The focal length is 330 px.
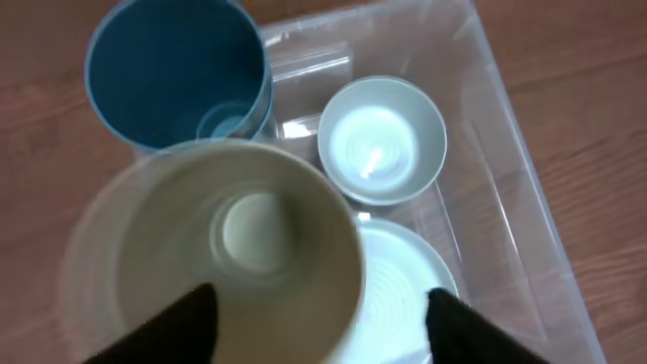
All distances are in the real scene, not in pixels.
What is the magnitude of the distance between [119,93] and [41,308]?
300mm

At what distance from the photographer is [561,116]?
393 millimetres

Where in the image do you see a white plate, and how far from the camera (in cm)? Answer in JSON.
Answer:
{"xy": [410, 278], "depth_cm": 33.7}

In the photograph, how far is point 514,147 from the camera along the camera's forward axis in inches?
9.71

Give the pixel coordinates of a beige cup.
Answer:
(233, 233)

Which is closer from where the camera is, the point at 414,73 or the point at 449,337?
the point at 449,337

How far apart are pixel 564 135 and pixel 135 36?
17.52 inches

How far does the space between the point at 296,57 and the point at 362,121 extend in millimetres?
103

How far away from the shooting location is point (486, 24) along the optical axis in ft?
1.343

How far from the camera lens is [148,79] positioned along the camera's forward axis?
0.659 feet

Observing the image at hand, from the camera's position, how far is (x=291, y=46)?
0.258 metres

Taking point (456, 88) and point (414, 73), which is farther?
point (414, 73)

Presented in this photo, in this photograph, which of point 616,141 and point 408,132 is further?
point 616,141

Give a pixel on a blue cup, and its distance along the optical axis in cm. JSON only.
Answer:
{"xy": [178, 75], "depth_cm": 22.0}

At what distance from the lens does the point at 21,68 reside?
37.0 cm

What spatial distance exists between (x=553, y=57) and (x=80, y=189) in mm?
581

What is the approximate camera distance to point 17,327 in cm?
33.4

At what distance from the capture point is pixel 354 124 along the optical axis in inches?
13.49

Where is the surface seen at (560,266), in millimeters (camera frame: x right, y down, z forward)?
(169, 60, 233)

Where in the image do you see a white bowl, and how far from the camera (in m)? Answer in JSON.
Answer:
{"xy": [382, 141], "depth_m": 0.347}

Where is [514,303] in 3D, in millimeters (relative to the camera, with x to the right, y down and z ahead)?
(172, 109, 295)
